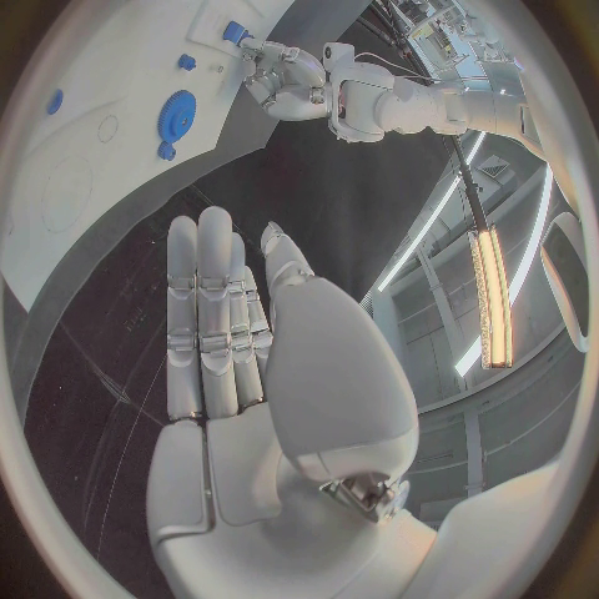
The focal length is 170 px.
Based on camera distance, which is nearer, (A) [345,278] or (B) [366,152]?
(B) [366,152]

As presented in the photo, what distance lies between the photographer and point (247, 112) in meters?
0.308

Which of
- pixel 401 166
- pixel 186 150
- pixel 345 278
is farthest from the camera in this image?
pixel 345 278

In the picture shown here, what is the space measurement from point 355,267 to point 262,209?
2.575 ft

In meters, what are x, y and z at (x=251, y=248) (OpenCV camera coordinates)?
(-0.238, -0.224, 0.913)

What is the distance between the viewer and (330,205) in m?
1.010

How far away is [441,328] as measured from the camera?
2.055 m

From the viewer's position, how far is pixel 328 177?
3.014 feet

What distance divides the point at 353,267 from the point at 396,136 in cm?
84.3

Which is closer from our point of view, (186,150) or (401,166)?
(186,150)

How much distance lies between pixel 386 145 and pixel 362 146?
0.181 metres

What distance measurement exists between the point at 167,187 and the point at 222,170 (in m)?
0.720

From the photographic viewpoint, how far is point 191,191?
75.2 cm

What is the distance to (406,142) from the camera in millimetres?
807

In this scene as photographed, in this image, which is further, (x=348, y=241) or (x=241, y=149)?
(x=348, y=241)

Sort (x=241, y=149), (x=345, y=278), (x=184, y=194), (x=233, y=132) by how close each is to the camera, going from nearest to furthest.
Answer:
1. (x=233, y=132)
2. (x=241, y=149)
3. (x=184, y=194)
4. (x=345, y=278)

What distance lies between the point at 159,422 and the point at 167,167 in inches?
26.33

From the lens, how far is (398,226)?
1.128 metres

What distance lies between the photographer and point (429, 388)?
6.192ft

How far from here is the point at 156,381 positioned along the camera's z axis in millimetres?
503

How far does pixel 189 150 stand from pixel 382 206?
120.3cm

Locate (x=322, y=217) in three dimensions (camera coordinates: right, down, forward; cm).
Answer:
(18.8, -42.6, 104.8)

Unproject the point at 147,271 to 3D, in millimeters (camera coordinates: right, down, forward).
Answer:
(-641, -96, 570)
